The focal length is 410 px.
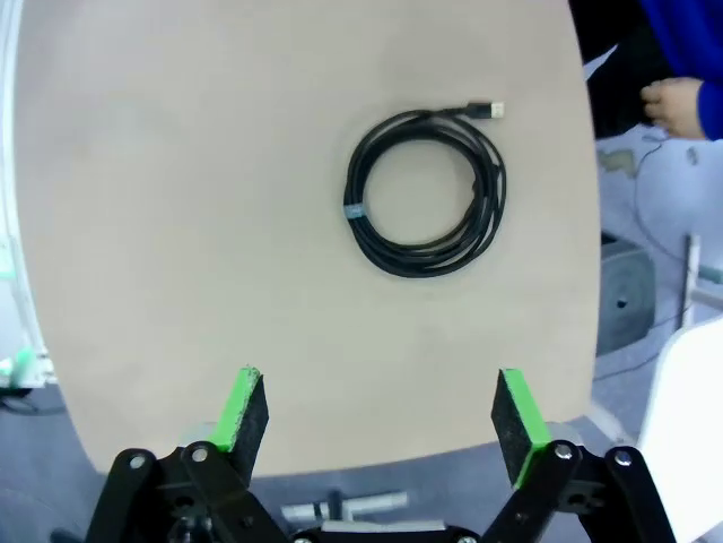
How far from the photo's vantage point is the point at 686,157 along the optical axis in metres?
1.271

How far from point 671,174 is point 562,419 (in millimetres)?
1457

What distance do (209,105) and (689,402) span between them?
71.5 centimetres

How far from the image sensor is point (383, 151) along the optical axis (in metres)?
0.332

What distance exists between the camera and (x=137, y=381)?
0.365 m

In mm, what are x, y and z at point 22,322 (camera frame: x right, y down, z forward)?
(-518, 66, 464)

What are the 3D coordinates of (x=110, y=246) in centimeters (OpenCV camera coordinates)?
(-23.9, -3.2, 33.5)

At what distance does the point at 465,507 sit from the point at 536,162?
1.291 m

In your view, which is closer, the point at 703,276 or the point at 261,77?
the point at 261,77

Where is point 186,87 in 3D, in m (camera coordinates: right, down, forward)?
(-0.156, -0.171, 0.313)

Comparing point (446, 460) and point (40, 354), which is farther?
point (446, 460)

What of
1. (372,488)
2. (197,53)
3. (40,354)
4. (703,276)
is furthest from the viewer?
(703,276)

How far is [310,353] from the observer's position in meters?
0.372

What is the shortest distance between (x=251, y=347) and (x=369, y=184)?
0.182m

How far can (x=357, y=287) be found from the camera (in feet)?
1.190

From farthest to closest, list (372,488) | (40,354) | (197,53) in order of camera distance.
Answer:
(372,488), (40,354), (197,53)

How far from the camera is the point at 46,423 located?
120.8cm

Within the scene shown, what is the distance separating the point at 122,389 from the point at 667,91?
77.9cm

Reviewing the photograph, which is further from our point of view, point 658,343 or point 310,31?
point 658,343

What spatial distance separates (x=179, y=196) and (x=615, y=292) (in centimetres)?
99.3

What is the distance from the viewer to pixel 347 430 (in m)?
0.393

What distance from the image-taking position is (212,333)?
14.20 inches

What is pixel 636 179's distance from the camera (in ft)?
4.166
